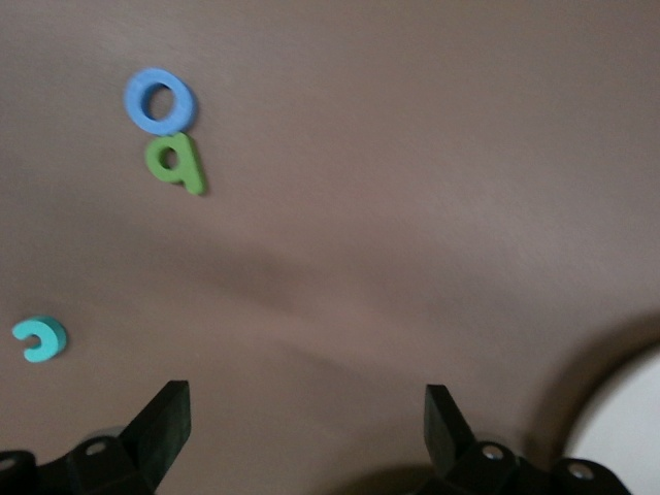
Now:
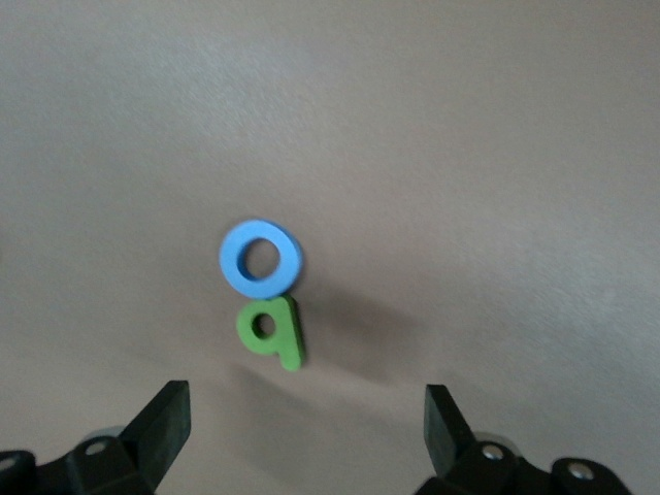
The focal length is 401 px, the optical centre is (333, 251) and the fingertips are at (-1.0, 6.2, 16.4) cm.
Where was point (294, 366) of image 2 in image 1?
[198, 190]
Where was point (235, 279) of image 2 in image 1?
[140, 119]
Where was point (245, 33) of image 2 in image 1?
out of view
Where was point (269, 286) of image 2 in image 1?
[170, 124]
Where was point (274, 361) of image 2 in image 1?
[181, 187]
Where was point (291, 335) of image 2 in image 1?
[193, 165]
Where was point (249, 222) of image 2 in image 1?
[147, 68]
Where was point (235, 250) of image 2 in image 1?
[138, 93]
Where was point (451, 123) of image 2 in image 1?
out of view
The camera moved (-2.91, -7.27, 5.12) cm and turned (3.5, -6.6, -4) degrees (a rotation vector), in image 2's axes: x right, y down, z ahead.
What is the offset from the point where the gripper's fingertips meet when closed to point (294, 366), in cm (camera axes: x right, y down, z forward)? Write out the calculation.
In image 1: (198, 190)
Lens distortion: small
With the camera's turn undone = (198, 190) rotated by (-3.5, 6.6, 4) degrees = (252, 209)
Disparity in y = 209 - 366 = -157 px
Pixels from centre = 209 - 251 = -42 px
Depth = (focal length × move down - pixels from centre × move ahead) / disparity = (401 × (-7.27) - (-42) × 5.12) / (-157) = (-2915.27 - (-215.04)) / (-157) = -2700.23 / (-157) = 17.2 cm
Right of the camera = (x - centre x) × depth / focal length = (294 - 333) × 17.2 / 401 = -1.7 cm
Down from the camera = (y - centre y) × depth / focal length = (366 - 251) × 17.2 / 401 = 4.9 cm
From the fingertips = (right, down, depth) - fingertips = (-1.7, 4.9, 17.2) - (-1.0, 6.2, 16.4) = (-0.7, -1.3, 0.8) cm
Between the fingers? maybe
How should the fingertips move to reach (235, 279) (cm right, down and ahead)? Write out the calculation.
In image 1: (140, 119)
Lens distortion: small
With the camera's turn undone = (140, 119) rotated by (-3.5, 6.6, 4) degrees = (205, 140)
Disparity in y = 140 - 279 = -139 px
Pixels from centre = 140 - 251 = -111 px
Depth = (focal length × move down - pixels from centre × move ahead) / disparity = (401 × (-7.27) - (-111) × 5.12) / (-139) = (-2915.27 - (-568.32)) / (-139) = -2346.95 / (-139) = 16.9 cm
Right of the camera = (x - centre x) × depth / focal length = (235 - 333) × 16.9 / 401 = -4.1 cm
Down from the camera = (y - centre y) × depth / focal length = (279 - 251) × 16.9 / 401 = 1.2 cm
From the fingertips = (right, down, depth) - fingertips = (-4.1, 1.2, 16.9) - (-1.0, 6.2, 16.4) = (-3.1, -5.0, 0.5) cm
Between the fingers? no
